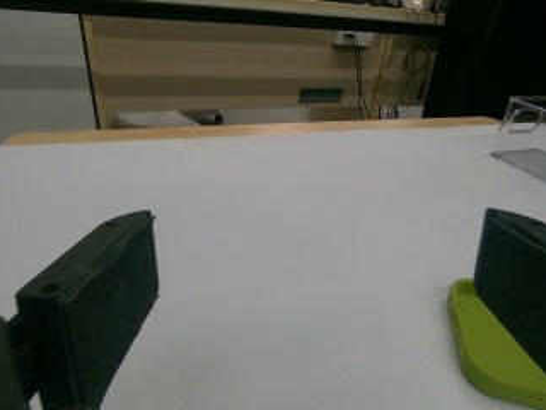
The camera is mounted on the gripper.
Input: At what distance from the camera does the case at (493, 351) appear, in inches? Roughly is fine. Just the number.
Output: 8
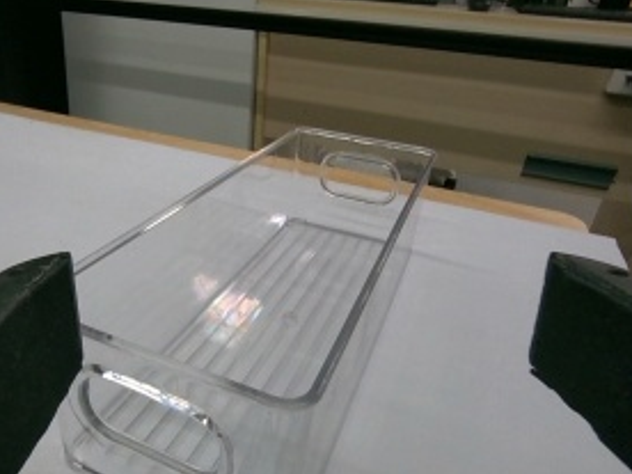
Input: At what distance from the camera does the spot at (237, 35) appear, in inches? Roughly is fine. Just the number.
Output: 59
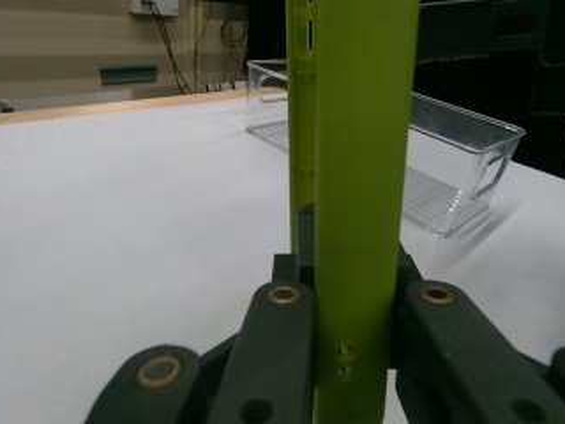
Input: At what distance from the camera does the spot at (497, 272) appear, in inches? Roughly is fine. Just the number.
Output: 10
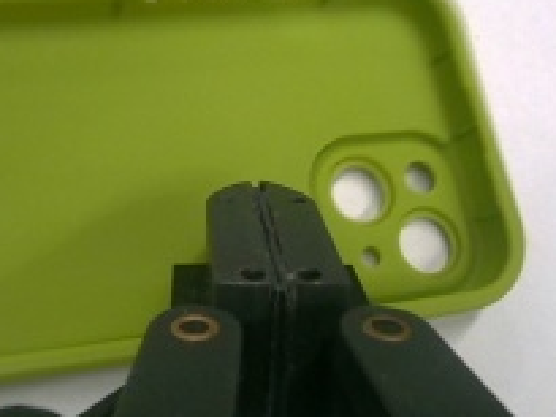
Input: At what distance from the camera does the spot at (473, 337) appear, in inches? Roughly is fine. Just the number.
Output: 5
